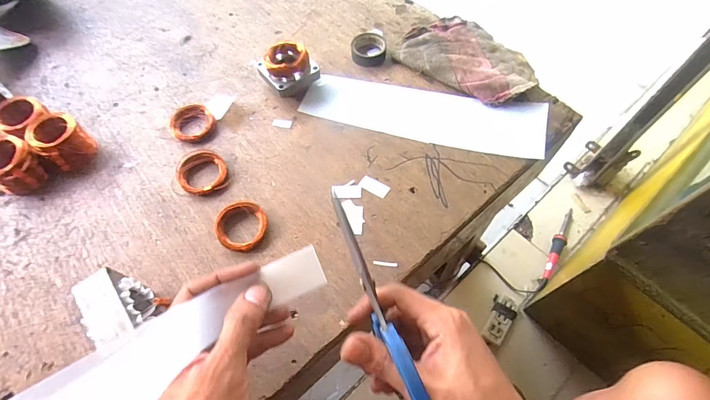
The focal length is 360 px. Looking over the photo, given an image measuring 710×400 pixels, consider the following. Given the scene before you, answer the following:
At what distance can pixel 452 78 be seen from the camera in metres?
0.445

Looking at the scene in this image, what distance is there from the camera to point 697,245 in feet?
1.266

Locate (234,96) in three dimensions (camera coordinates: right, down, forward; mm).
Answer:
(-154, -131, 455)

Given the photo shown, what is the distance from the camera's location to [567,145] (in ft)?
3.803

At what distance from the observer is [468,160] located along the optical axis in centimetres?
40.2

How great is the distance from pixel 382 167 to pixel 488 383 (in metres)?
0.235

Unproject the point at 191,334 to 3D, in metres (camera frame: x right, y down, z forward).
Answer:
(-0.102, 0.084, 0.221)

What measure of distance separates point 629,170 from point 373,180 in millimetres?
977

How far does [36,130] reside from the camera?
38.8 centimetres

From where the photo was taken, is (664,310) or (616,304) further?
(616,304)

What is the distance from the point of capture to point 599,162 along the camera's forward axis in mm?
885

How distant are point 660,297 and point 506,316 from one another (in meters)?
0.333

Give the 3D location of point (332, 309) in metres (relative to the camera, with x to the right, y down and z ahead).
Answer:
(-0.021, 0.100, 0.326)

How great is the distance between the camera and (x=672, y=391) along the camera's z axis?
30.3cm

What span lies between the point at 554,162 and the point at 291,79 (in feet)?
3.302

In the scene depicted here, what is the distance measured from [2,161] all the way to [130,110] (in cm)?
13.7

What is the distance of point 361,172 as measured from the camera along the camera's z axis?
39.8cm

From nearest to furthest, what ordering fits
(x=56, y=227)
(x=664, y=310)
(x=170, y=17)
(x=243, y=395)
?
(x=243, y=395) < (x=56, y=227) < (x=664, y=310) < (x=170, y=17)

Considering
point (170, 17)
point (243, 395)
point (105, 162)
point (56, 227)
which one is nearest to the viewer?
point (243, 395)

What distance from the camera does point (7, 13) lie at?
22.05 inches

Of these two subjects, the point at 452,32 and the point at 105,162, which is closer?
the point at 105,162

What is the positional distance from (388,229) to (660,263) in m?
0.351

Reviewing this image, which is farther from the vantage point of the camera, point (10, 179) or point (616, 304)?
point (616, 304)
